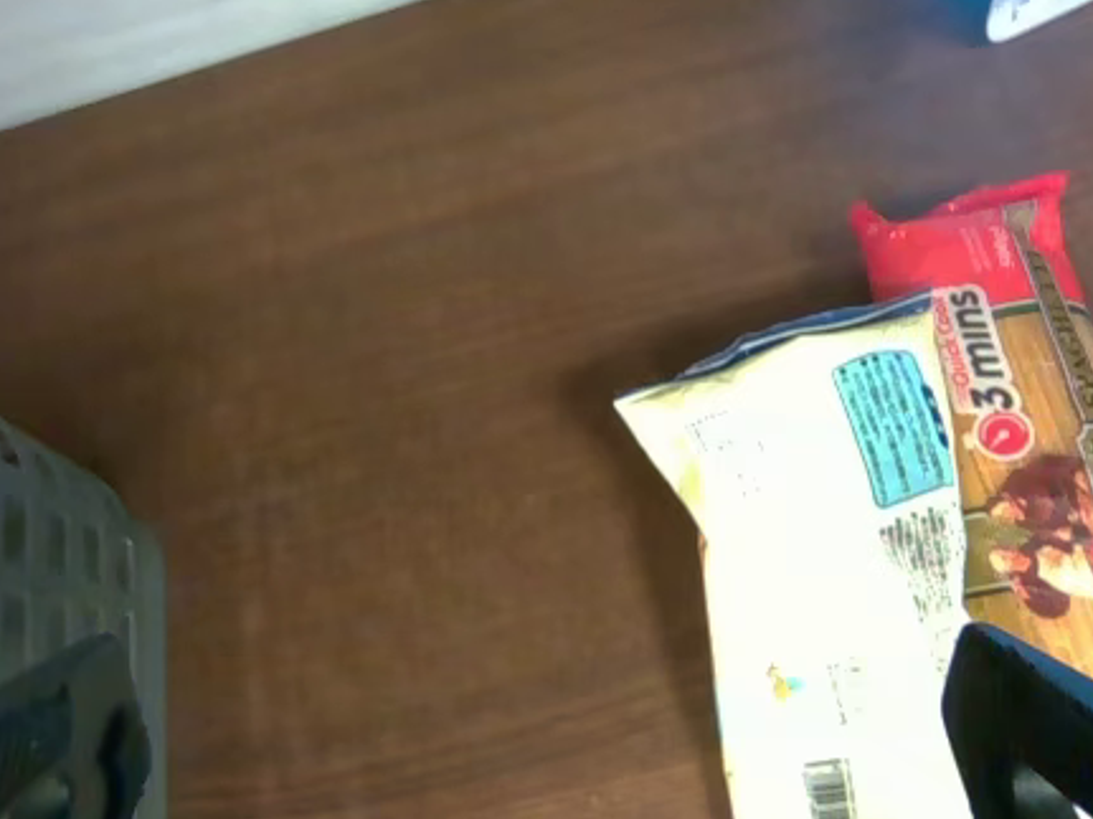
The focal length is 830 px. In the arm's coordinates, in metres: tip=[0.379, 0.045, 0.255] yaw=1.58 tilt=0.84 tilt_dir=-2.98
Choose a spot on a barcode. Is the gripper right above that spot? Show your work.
Barcode: pixel (827, 779)
Going straight down, the gripper lands at: (647, 698)
Offset right in the picture: about 0.067 m
Offset up in the picture: about -0.029 m
Picture right, in the arm's axes = (cos(yaw), sin(yaw)) = (cos(1.58), sin(1.58)) = (-0.009, 1.000)
Picture up, in the arm's axes = (-sin(yaw), cos(yaw)) = (-1.000, -0.009)
Move = offset right * picture right + offset up * picture up = 0.067 * (-0.009, 1.000) + (-0.029) * (-1.000, -0.009) = (0.028, 0.067) m
Goal = tip + move = (0.379, 0.045) + (0.028, 0.067) = (0.407, 0.112) m
Length of the move = sqrt(0.028^2 + 0.067^2) = 0.073 m
Lined up (within 0.02 m)? 0.073 >= 0.02, so no
